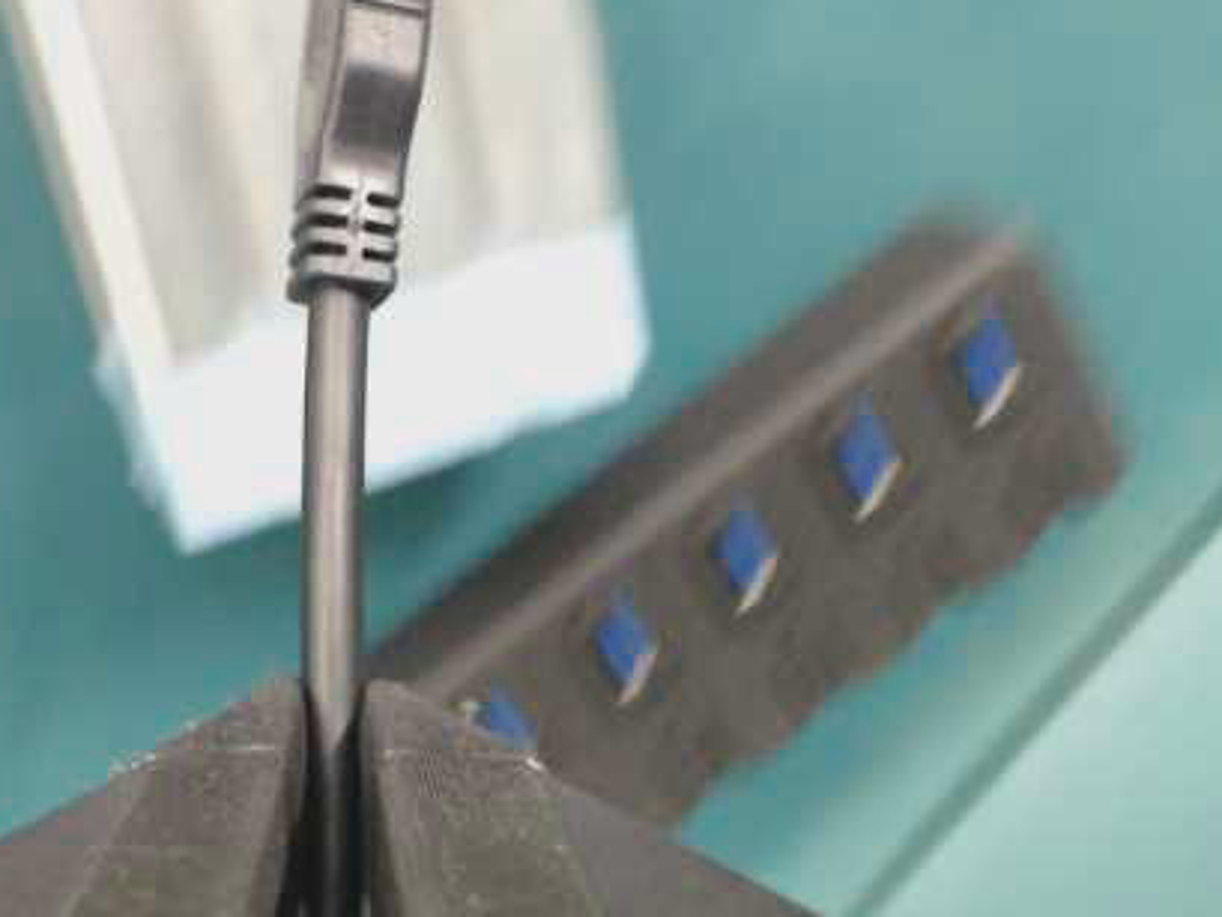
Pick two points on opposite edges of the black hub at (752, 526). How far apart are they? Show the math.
Physical size ≈ 4.7 cm
Endpoints: (666, 416), (868, 676)
Size in pixels = √((868 − 666)² + (676 − 416)²) = 329 px
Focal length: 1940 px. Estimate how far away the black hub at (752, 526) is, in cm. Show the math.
Distance = focal length × physical size / size in pixels = 1940 × 4.7 / 329 = 27.7 cm
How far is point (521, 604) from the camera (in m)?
0.25
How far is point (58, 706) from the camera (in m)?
0.26
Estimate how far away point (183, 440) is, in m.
0.22
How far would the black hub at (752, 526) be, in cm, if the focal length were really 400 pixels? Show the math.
Distance = focal length × physical size / size in pixels = 400 × 4.7 / 329 = 5.7 cm
